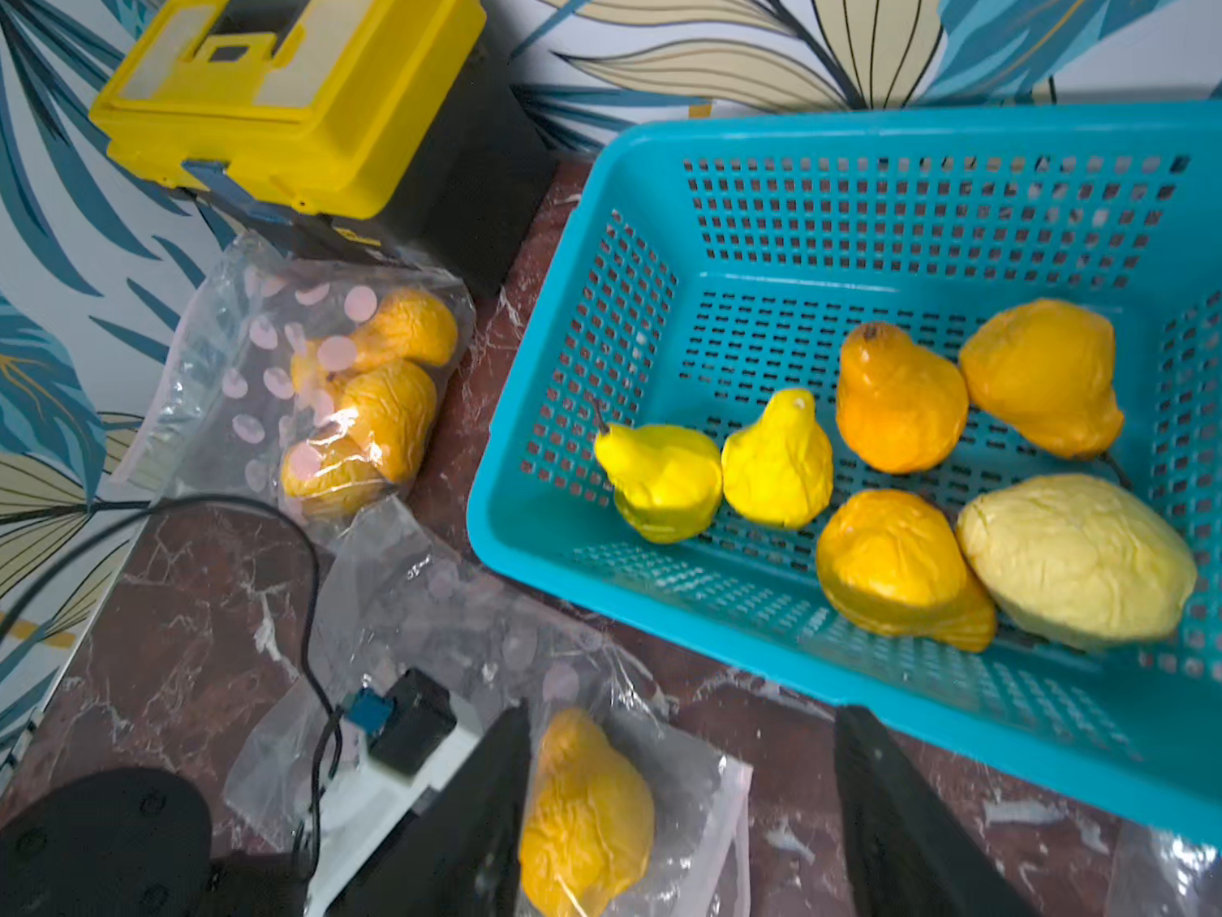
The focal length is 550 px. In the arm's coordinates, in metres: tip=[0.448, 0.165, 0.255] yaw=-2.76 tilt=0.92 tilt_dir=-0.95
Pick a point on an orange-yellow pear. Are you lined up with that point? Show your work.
Orange-yellow pear: at (584, 811)
Spot straight below the gripper: (808, 701)
Offset right in the image ≈ -0.110 m
Offset up in the image ≈ -0.048 m
Image right, in the arm's axes = (cos(yaw), sin(yaw)) = (cos(-2.76), sin(-2.76)) = (-0.928, -0.372)
Image up, in the arm's axes = (-sin(yaw), cos(yaw)) = (0.372, -0.928)
Move = offset right * image right + offset up * image up = -0.110 * (-0.928, -0.372) + (-0.048) * (0.372, -0.928) = (0.084, 0.085) m
Target = tip + move = (0.448, 0.165) + (0.084, 0.085) = (0.532, 0.250) m
Distance to move = sqrt(0.084^2 + 0.085^2) = 0.120 m
Lined up (within 0.02 m)? 0.120 >= 0.02, so no
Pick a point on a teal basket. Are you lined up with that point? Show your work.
Teal basket: at (1011, 743)
Spot straight below the gripper: (808, 701)
Offset right in the image ≈ 0.076 m
Offset up in the image ≈ -0.009 m
Image right, in the arm's axes = (cos(yaw), sin(yaw)) = (cos(-2.76), sin(-2.76)) = (-0.928, -0.372)
Image up, in the arm's axes = (-sin(yaw), cos(yaw)) = (0.372, -0.928)
Move = offset right * image right + offset up * image up = 0.076 * (-0.928, -0.372) + (-0.009) * (0.372, -0.928) = (-0.074, -0.020) m
Target = tip + move = (0.448, 0.165) + (-0.074, -0.020) = (0.374, 0.145) m
Distance to move = sqrt((-0.074)^2 + (-0.020)^2) = 0.077 m
Lined up (within 0.02 m)? 0.077 >= 0.02, so no
